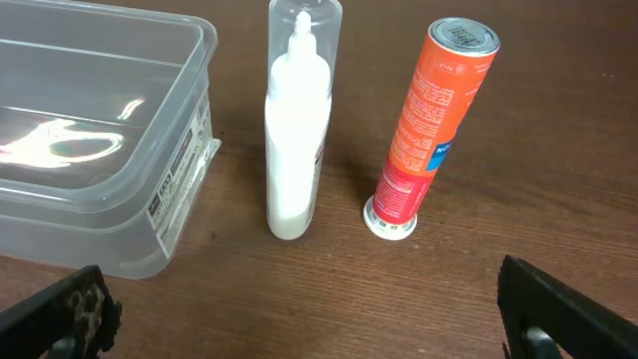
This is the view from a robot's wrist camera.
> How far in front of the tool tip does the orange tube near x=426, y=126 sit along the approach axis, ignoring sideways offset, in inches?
approx. 3.5 in
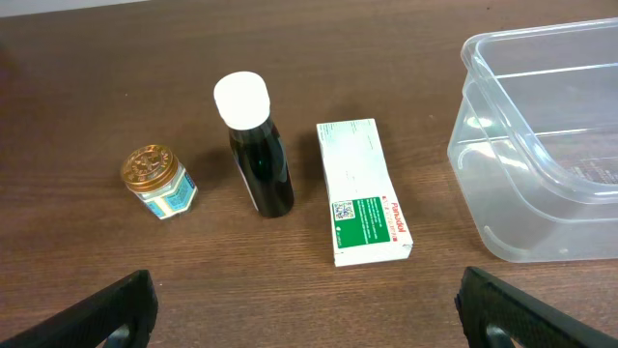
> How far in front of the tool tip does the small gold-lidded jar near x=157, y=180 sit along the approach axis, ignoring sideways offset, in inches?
approx. 5.1 in
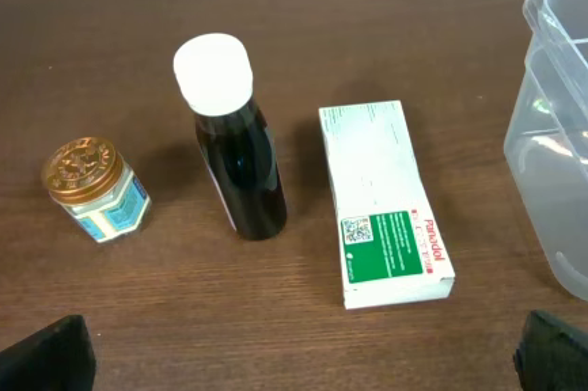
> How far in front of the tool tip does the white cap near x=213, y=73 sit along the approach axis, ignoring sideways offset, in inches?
approx. 4.1 in
